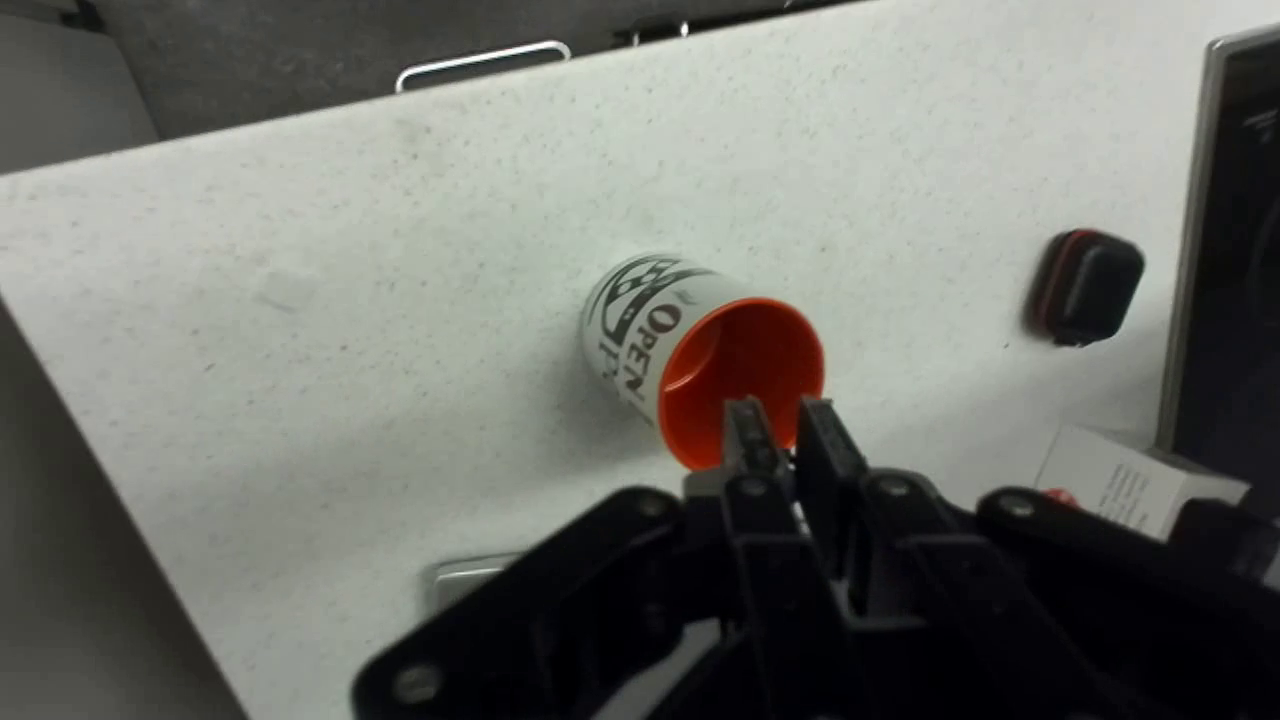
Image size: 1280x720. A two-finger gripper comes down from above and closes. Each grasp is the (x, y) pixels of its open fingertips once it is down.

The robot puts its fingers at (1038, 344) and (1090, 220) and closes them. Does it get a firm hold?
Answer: Yes

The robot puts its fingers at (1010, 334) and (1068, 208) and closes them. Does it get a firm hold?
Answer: No

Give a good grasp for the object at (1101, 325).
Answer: [[1045, 347], [1103, 226]]

